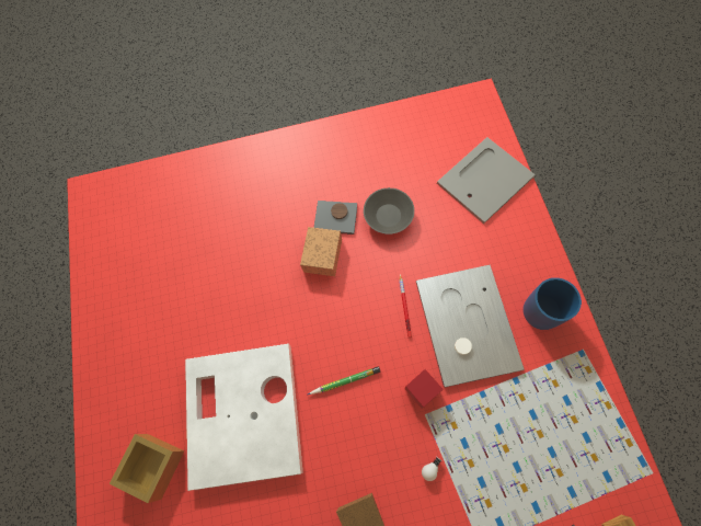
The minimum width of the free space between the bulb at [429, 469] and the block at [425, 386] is 7.7 centimeters.
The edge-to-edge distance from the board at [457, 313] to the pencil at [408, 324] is 2.3 centimeters.
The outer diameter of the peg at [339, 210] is 3.2 centimeters.
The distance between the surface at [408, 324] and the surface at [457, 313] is 8.9 centimeters.
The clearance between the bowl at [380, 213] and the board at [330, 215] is 2.4 centimeters.
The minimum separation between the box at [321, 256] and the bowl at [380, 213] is 5.3 centimeters.
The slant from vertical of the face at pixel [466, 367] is 90 degrees.
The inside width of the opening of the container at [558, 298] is 6.6 centimeters.
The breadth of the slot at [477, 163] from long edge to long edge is 2.3 centimeters.
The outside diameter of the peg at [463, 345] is 2.8 centimeters.
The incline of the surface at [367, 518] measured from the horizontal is 31 degrees.
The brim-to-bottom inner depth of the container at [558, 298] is 8.0 centimeters.
